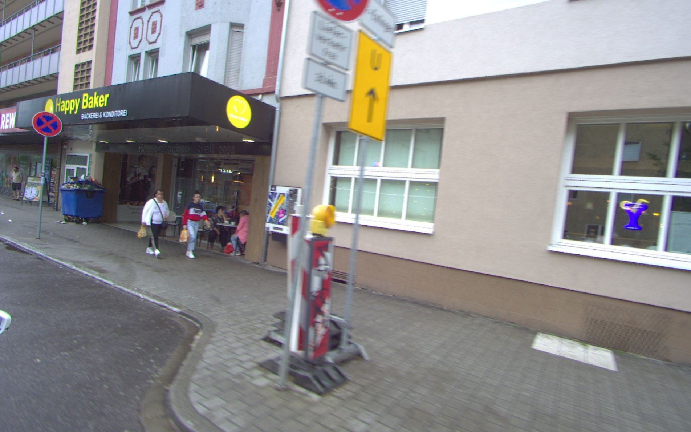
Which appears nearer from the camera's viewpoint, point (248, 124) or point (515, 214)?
point (515, 214)

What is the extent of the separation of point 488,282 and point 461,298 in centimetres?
54

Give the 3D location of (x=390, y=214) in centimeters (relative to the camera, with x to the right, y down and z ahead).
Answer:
(96, -3, 752)

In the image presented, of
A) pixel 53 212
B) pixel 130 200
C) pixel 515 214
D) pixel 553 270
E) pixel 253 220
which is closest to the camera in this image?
pixel 553 270

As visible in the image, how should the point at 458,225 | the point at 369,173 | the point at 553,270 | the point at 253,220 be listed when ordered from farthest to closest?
the point at 253,220 → the point at 369,173 → the point at 458,225 → the point at 553,270

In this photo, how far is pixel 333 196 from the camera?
8.59 metres

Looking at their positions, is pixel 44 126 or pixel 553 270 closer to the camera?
pixel 553 270

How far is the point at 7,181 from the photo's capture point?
75.9 feet

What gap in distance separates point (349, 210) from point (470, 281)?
299cm

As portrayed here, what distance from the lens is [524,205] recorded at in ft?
18.6

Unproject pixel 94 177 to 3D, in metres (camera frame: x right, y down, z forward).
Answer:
(-9.68, -1.43, 13.96)

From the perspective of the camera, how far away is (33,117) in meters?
9.04

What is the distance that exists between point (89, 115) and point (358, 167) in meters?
6.94

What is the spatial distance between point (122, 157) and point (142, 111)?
7916mm

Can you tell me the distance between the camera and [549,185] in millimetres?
5507

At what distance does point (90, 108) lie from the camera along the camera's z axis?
9141 millimetres

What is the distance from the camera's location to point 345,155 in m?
8.20

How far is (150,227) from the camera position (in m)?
8.49

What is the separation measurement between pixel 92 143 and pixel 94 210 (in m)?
3.78

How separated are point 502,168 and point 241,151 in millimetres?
6469

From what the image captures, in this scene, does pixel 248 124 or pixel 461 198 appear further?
pixel 248 124

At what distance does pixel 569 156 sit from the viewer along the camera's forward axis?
569 cm

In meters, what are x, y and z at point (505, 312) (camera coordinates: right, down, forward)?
(2.60, 1.50, 5.74)
